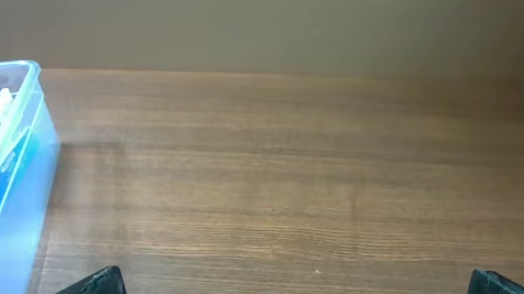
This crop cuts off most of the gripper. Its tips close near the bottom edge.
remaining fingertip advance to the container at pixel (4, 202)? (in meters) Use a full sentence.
The container lies ahead of the gripper tips, along the gripper axis, by 0.144 m.

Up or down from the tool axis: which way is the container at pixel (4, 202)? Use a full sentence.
To aim directly at the container at pixel (4, 202), the end effector must shift, in its own frame, down.

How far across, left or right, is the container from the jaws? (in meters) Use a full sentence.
Centering the tool tip on the container calls for a sideways translation of 0.218 m to the left.

